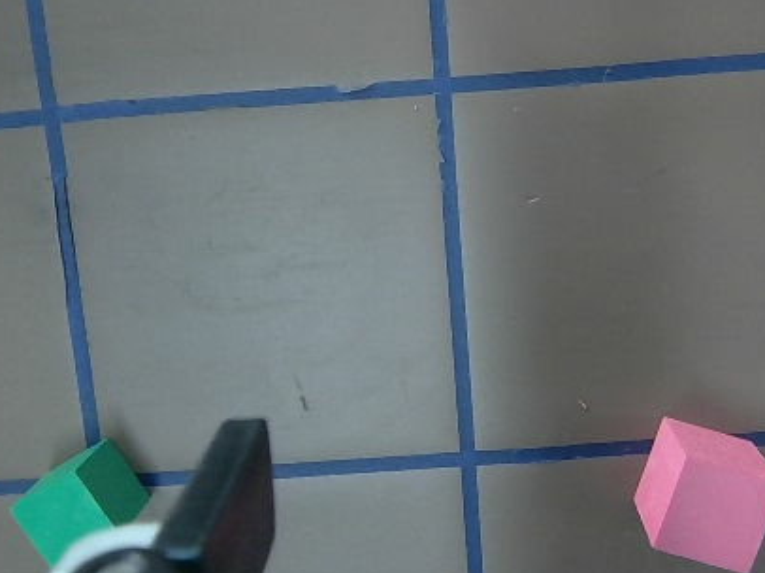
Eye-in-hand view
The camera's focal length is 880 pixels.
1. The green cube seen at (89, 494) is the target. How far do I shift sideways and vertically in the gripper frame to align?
left by 243mm and down by 193mm
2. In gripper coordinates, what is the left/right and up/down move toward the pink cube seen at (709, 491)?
right by 115mm and down by 180mm
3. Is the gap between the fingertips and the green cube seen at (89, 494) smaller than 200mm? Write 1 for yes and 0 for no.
0
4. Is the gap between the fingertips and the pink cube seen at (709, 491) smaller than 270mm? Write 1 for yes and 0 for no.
0
